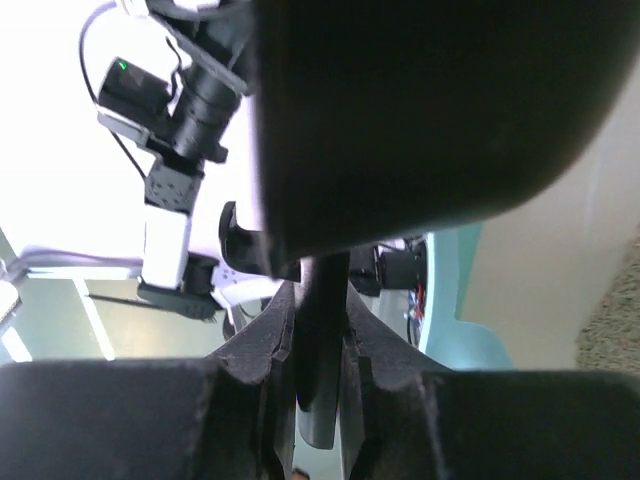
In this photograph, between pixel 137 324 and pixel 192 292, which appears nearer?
pixel 192 292

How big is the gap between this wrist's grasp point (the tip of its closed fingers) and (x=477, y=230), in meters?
0.107

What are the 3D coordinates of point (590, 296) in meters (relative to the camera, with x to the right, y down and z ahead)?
(0.156, 0.033, 0.226)

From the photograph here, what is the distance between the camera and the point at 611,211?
0.199 m

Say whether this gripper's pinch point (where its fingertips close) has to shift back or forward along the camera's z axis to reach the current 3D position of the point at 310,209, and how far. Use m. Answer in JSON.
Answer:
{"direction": "back", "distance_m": 0.093}

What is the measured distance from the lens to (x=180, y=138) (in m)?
0.409

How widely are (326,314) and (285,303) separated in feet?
0.098

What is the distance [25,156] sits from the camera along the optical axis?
78.2 centimetres

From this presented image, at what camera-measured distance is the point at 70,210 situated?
85.5 cm

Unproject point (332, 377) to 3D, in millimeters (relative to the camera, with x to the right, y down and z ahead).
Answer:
(3, 37, 105)

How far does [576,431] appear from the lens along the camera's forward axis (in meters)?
0.031

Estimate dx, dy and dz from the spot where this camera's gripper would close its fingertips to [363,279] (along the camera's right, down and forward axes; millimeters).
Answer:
(62, 42, 431)

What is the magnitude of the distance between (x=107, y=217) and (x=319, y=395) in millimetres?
907

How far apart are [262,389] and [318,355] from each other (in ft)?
0.121

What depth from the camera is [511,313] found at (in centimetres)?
23.7

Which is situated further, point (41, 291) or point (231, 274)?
point (41, 291)

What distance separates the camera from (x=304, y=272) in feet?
0.306

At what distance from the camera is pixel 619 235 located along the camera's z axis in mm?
205

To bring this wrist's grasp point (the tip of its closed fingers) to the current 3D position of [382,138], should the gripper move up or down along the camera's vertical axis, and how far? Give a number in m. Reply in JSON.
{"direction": "up", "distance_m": 0.030}

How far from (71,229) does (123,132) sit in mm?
602

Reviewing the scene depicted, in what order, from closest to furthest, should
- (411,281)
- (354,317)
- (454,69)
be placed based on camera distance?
(454,69), (354,317), (411,281)

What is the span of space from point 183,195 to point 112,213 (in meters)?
0.515

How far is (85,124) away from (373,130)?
2.853ft

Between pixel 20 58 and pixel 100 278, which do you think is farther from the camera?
pixel 100 278

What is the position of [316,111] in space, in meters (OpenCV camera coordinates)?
(-0.001, -0.016, 0.049)

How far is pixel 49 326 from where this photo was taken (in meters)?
1.146

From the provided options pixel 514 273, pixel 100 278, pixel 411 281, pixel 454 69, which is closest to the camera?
pixel 454 69
